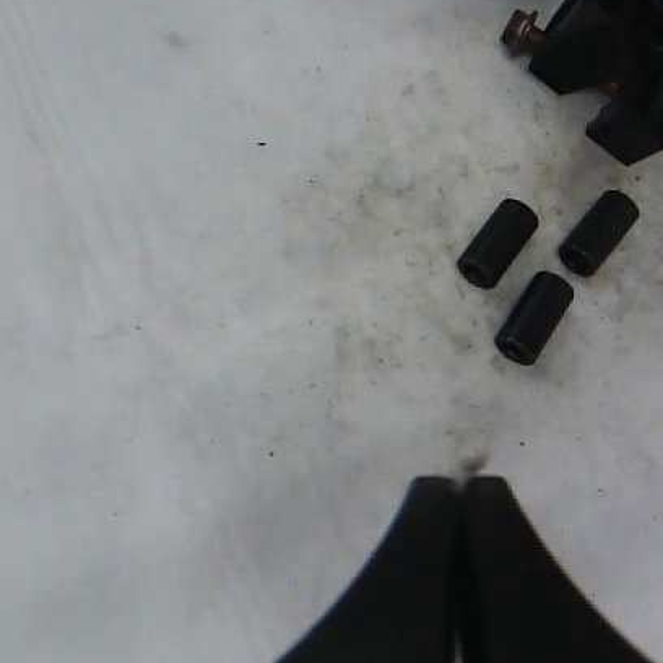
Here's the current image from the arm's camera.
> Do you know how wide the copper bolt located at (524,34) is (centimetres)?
1.7 centimeters
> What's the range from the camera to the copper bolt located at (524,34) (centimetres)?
34.3 centimeters
